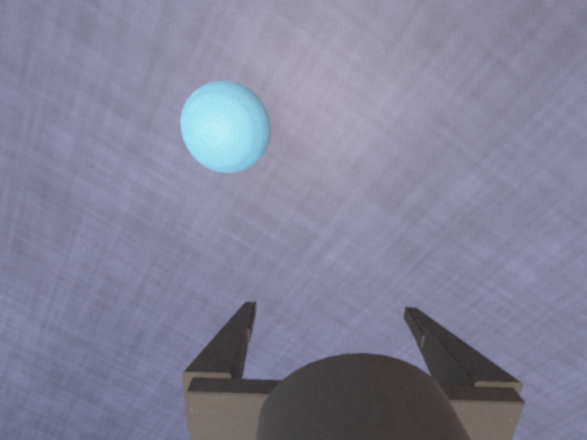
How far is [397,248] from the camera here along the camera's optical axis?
0.171 m

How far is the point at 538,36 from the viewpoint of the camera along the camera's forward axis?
4.90 inches

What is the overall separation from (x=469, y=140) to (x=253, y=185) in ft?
0.369

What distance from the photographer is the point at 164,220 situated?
17.9 centimetres

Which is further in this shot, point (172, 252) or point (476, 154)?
point (172, 252)

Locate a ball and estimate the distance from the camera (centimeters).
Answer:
(226, 126), 11.4 centimeters

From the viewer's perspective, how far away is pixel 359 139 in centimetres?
14.9

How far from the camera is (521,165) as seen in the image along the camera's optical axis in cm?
14.6

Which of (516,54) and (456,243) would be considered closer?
(516,54)

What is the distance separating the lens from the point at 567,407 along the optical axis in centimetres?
20.8

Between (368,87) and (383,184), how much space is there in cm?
4.9

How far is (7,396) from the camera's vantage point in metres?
0.271

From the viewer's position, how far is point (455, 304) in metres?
0.183

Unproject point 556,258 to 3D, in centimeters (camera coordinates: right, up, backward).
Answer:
(14.7, -2.1, -16.4)

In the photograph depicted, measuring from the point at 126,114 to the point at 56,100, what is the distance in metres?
0.038

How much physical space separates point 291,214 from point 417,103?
8.6 cm

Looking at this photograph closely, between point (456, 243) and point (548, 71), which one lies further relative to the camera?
point (456, 243)

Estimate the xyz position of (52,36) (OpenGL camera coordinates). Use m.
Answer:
(-0.118, 0.090, -0.143)
